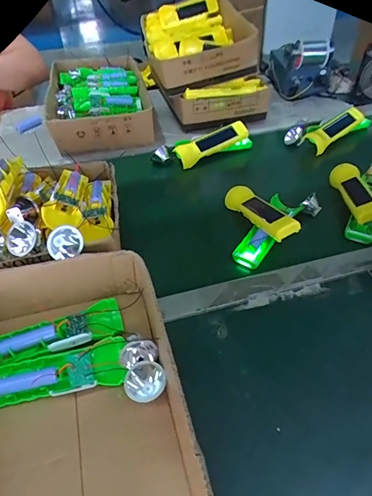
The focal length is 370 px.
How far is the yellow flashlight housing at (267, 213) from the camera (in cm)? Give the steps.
Opposite edges: (229, 189), (295, 233)
Actual size ≈ 12.7 cm
Size in pixels = √((295 − 229)² + (233 − 189)²) = 79 px
Distance from the camera = focal length × actual size / size in pixels = 370 × 12.7 / 79 = 59.5 cm
